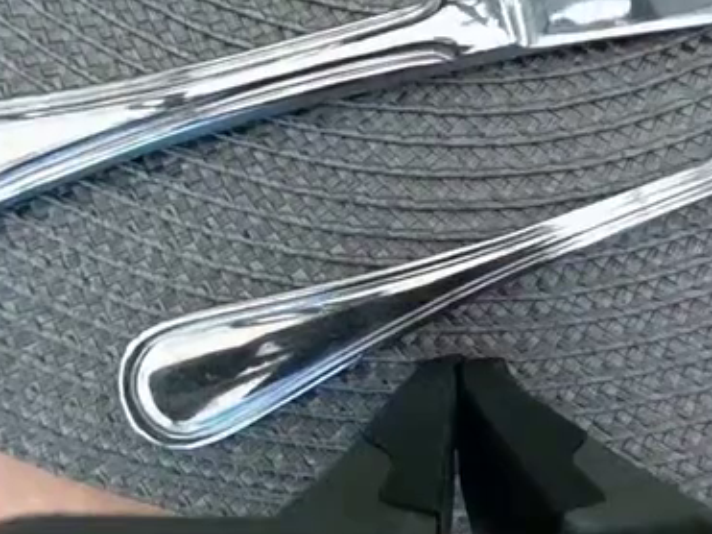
From where this photo was taken, how far away is the spot at pixel (507,266), in cm? Digits only.
10.0

Let me know the depth of the knife at pixel (269,75). Give it in cm. Digits only.
9.9

Need depth of the spot at pixel (160,241) from the camera. Give it in cm. Digits only.
10.5

Q: distance between the spot at pixel (492,127) and the knife at pixel (269,75), in cm? Digits only.
3.7

How far back from the lens is the spot at pixel (521,110), in cm? Digits only.
10.1

Please report the distance between the lens and the spot at pixel (192,337). Give it in cm. Digits only.
10.4

how far away is the spot at pixel (693,181) from the camera in this shot
Give it in cm. Digits only.
9.8

What's the camera's distance to the spot at pixel (492,127), in cm? Digits only.
10.1

